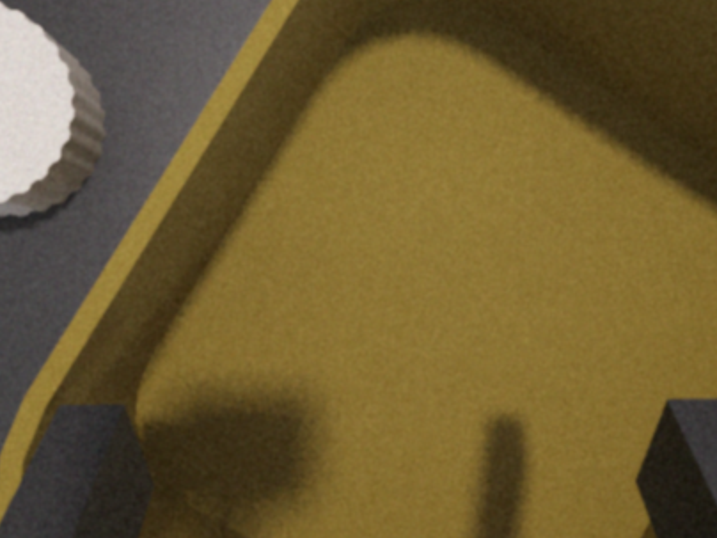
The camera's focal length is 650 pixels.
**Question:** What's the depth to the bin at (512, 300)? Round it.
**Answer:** 21 centimeters

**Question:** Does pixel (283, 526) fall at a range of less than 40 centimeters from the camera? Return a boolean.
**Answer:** True

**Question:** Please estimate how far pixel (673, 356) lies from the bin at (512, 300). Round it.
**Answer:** 6 centimeters

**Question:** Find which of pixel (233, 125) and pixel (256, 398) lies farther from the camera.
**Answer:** Pixel (256, 398)

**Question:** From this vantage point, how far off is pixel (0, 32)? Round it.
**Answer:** 18 centimeters

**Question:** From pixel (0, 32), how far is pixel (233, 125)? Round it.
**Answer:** 9 centimeters

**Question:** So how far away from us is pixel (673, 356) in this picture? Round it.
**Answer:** 21 centimeters

